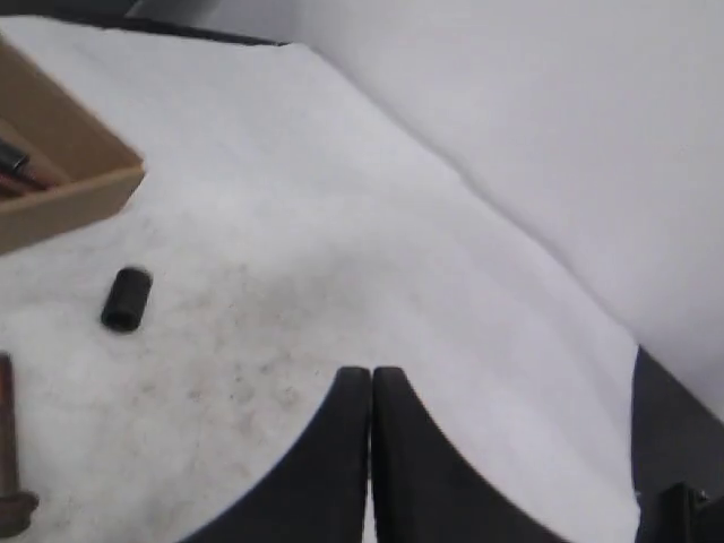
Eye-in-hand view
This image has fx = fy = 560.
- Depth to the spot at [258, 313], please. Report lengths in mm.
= 341
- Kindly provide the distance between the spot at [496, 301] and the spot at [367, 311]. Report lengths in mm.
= 188
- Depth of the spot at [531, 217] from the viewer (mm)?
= 750
